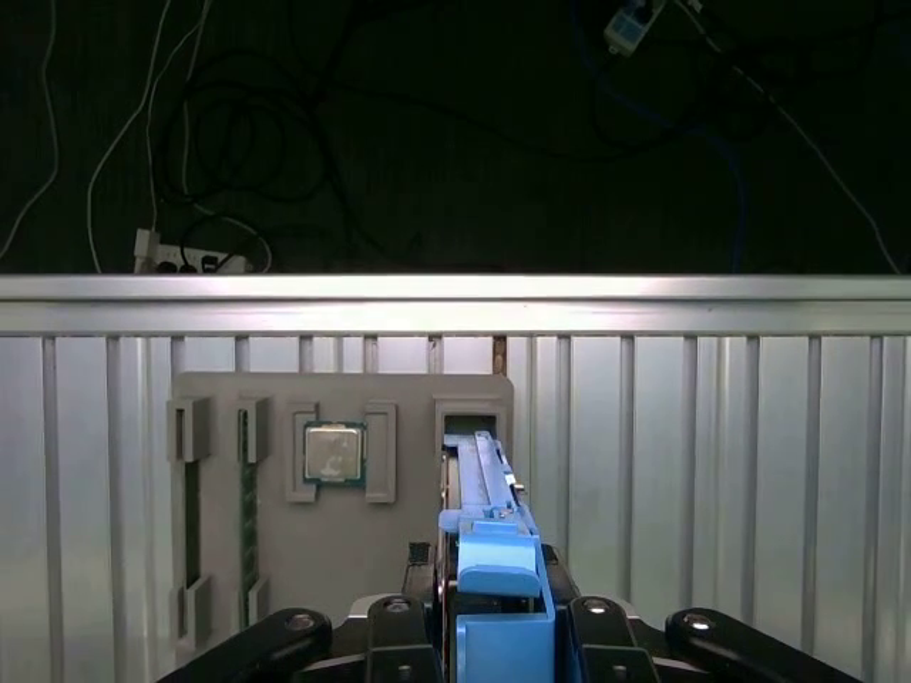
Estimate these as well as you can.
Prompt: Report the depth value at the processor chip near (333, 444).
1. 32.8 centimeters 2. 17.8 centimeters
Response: 1

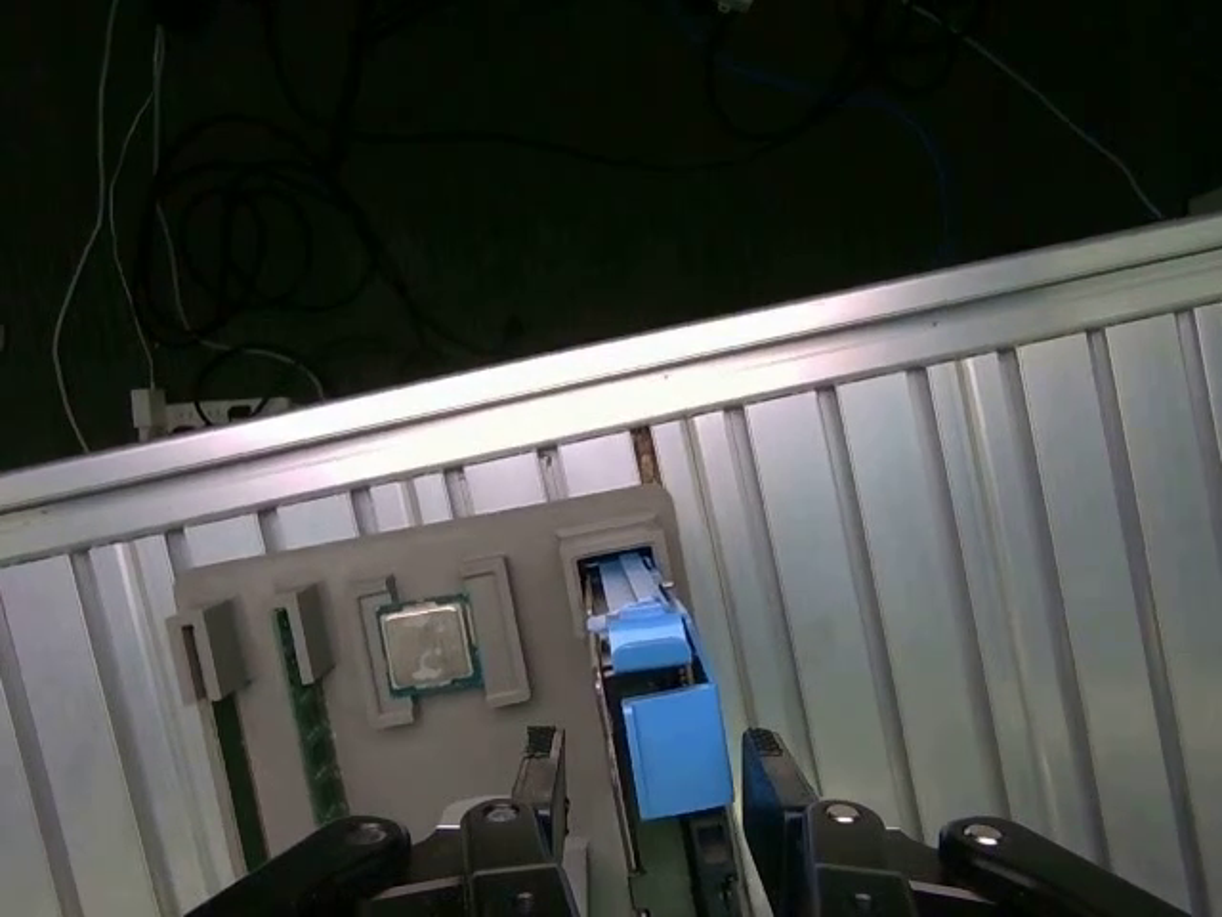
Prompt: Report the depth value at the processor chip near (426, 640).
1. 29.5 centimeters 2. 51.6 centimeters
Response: 1

